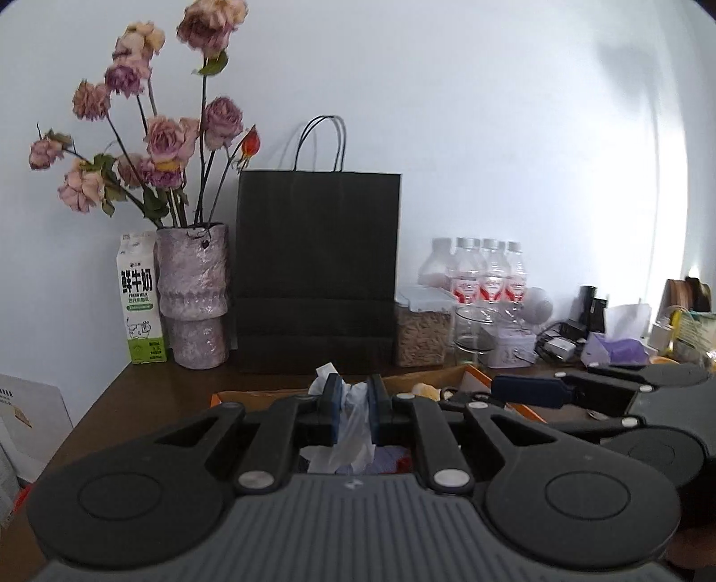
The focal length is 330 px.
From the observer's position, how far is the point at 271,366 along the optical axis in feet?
1.762

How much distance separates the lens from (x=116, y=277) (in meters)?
0.565

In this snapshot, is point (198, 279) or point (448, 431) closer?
point (448, 431)

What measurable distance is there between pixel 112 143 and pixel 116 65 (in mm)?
320

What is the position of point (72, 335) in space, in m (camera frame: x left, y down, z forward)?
(0.667, 0.087, 0.577)

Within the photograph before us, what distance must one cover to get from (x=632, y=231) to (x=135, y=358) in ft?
4.136

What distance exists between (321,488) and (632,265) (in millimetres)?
1088

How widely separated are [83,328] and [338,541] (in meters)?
0.819

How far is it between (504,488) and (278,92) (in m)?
0.648

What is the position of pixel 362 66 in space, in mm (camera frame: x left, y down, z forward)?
(-15, -442, 523)

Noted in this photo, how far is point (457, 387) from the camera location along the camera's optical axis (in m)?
0.437

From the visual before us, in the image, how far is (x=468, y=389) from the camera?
423mm

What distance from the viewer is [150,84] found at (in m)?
0.455

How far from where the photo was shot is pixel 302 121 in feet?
1.776

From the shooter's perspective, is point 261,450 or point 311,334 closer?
point 261,450

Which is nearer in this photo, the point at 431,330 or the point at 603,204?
the point at 431,330

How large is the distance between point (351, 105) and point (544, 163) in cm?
44.4

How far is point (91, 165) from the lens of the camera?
0.333 metres

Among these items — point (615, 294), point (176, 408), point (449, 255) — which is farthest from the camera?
point (615, 294)

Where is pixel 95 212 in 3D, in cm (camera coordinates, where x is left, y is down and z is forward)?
(53.9, -18.0, 52.1)

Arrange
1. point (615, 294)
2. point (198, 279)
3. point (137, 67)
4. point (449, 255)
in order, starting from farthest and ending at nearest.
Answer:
point (615, 294)
point (449, 255)
point (198, 279)
point (137, 67)

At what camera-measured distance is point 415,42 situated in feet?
1.699

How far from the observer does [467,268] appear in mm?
628
